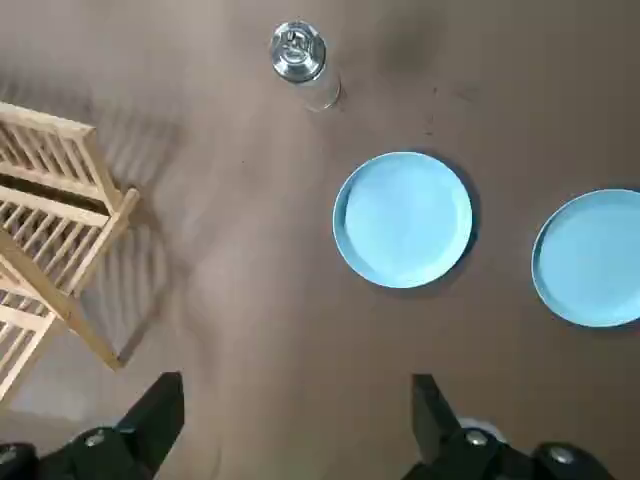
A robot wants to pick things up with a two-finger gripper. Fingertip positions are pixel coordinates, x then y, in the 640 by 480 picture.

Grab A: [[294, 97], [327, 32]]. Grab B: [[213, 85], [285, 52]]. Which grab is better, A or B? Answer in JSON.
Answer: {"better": "A", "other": "finger_hits_object"}

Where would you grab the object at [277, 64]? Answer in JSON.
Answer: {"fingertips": [[269, 79], [334, 40]]}

